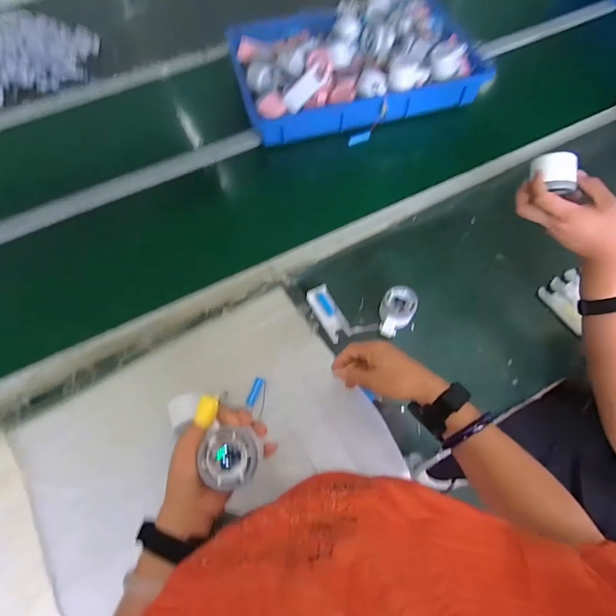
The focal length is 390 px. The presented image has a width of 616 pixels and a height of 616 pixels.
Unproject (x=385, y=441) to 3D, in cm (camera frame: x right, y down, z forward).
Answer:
(11.9, 20.3, 59.7)

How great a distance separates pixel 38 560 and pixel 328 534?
499mm

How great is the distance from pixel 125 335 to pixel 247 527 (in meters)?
0.473

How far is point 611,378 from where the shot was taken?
562 mm

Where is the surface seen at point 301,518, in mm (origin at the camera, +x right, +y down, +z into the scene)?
(-5, 169, 316)

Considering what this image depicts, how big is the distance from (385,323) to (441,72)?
59.4 centimetres

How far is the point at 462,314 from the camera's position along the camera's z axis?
723 millimetres

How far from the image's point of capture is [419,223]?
0.788 meters

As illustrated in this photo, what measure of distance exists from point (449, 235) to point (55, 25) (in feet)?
3.780

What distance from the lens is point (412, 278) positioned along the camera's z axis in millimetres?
754

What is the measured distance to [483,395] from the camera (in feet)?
2.105

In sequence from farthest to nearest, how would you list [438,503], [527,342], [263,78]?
[263,78], [527,342], [438,503]

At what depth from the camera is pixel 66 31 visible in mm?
1016

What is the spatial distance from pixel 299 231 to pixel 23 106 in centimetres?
77.9

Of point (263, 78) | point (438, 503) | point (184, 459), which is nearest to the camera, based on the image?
point (438, 503)

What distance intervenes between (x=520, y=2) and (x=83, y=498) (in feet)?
5.622

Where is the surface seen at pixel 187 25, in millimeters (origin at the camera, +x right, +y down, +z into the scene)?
(-403, -949, 1276)

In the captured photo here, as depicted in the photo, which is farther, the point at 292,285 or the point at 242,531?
the point at 292,285

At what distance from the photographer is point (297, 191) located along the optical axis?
88.8cm

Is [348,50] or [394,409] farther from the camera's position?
[348,50]

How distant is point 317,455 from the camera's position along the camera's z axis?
58.3 cm

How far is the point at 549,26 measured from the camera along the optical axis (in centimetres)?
112.3

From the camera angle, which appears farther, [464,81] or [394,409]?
[464,81]
